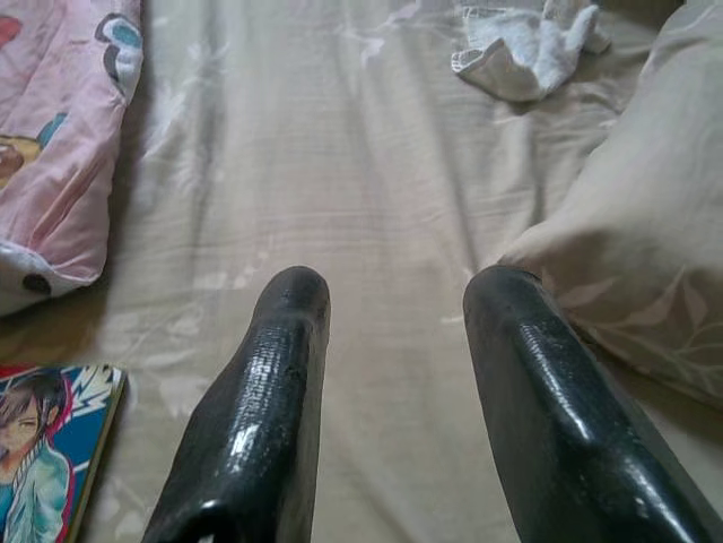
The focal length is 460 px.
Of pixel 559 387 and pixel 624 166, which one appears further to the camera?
pixel 624 166

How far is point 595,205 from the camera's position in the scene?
0.737 feet

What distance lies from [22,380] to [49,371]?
0.012 m

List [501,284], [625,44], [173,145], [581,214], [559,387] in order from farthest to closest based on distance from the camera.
[625,44], [173,145], [581,214], [501,284], [559,387]

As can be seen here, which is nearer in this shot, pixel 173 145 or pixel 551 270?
pixel 551 270

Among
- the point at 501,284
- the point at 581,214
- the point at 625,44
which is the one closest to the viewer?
the point at 501,284

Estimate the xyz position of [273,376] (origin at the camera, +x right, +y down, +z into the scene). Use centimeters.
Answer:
(-1.2, 1.4, 6.1)

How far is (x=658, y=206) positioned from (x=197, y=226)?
0.807 feet

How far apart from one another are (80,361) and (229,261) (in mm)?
89

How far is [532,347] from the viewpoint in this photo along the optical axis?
6.7 cm

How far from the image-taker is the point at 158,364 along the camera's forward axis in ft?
0.736

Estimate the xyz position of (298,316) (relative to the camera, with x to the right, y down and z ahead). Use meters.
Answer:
(-0.011, 0.008, 0.075)

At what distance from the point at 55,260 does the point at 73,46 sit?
203 millimetres

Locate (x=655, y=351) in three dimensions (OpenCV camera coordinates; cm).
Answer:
(14.7, 4.1, 23.0)

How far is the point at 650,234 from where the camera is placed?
0.210 meters

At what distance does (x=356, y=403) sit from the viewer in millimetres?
216

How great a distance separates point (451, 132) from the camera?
33.0 centimetres

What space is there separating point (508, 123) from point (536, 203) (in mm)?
80

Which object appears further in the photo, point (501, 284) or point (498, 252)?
point (498, 252)

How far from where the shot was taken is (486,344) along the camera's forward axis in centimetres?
8.6

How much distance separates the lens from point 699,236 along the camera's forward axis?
7.91 inches

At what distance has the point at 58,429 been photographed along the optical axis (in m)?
0.198

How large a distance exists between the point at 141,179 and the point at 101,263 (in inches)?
2.63
